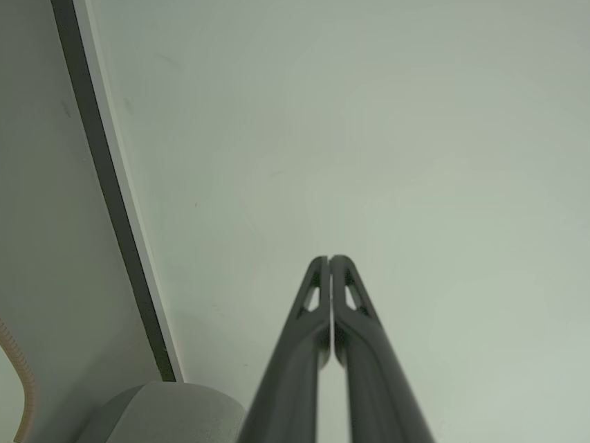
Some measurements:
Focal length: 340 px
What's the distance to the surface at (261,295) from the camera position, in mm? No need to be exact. Approximately 821 millimeters
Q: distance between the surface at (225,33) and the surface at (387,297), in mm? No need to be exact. Approximately 633 millimeters
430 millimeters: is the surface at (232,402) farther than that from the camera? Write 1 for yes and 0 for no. 1
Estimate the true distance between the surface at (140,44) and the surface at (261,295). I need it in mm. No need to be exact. Approximately 563 millimeters
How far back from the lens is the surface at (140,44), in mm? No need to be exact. Approximately 623 millimeters
